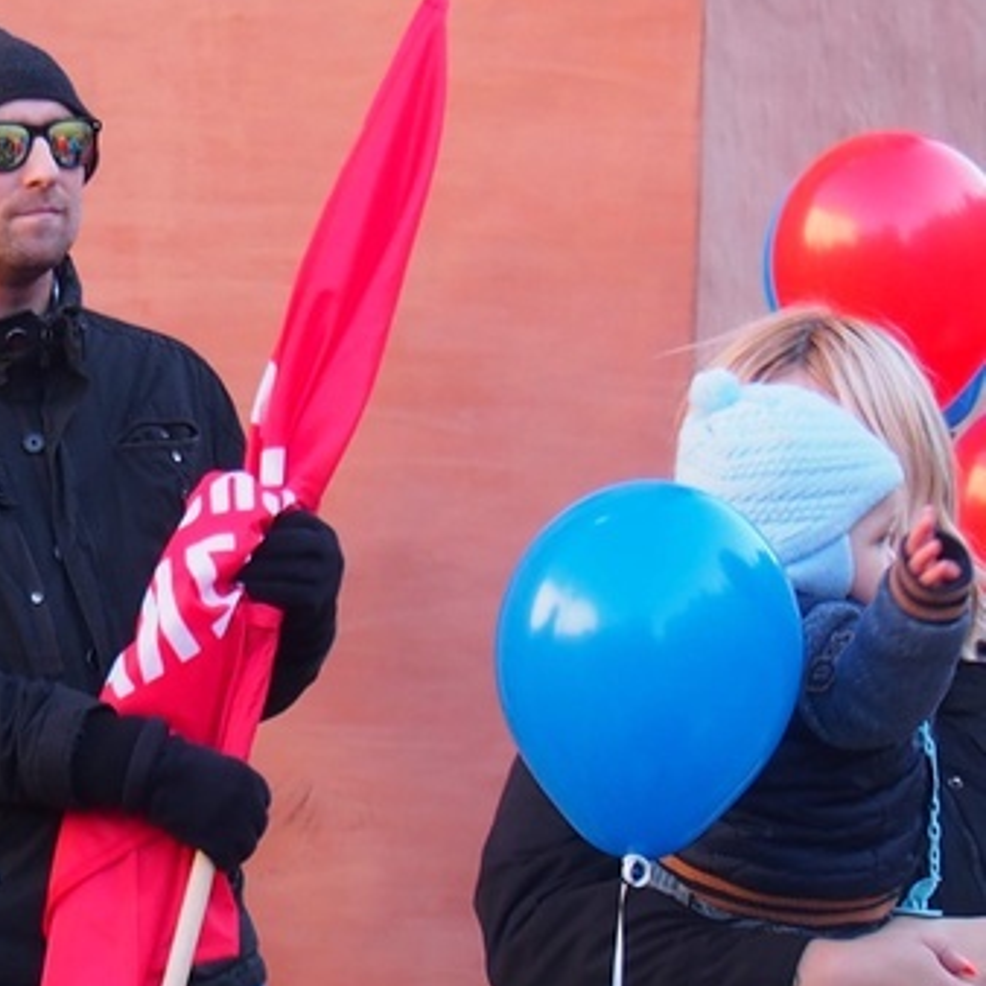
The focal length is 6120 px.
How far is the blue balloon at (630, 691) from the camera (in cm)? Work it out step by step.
Edge pixels: (649, 480), (649, 859)
True size: about 36.3 cm
Apparent size = 859 - 480 = 379 px
Depth = focal length * true size / apparent size = 6120 * 36.3 / 379 = 586.2 cm
